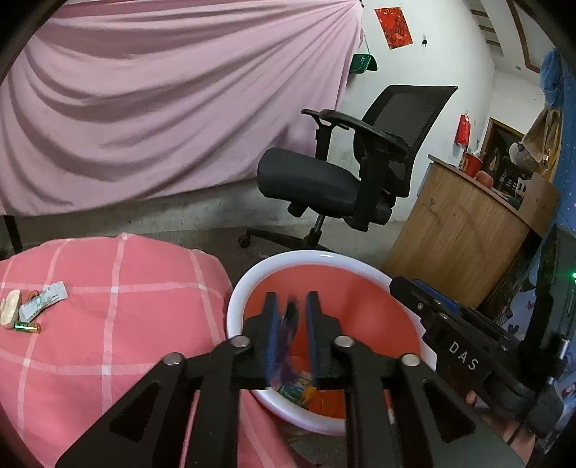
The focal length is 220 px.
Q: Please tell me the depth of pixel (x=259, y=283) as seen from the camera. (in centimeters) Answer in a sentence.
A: The estimated depth of pixel (x=259, y=283) from the camera is 28.5 cm.
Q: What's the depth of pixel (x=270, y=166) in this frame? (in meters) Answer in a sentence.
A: The distance between the lens and pixel (x=270, y=166) is 0.656 m.
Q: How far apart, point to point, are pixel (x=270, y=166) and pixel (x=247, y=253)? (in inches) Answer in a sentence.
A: Between pixel (x=270, y=166) and pixel (x=247, y=253), the distance is 20.6 in.
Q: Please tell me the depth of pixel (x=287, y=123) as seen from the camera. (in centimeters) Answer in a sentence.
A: Measured from the camera, pixel (x=287, y=123) is 92.4 cm away.
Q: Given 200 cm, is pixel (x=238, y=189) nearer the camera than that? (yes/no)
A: yes
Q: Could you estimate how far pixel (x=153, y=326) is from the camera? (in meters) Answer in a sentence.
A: The z-distance from the camera to pixel (x=153, y=326) is 0.163 m.
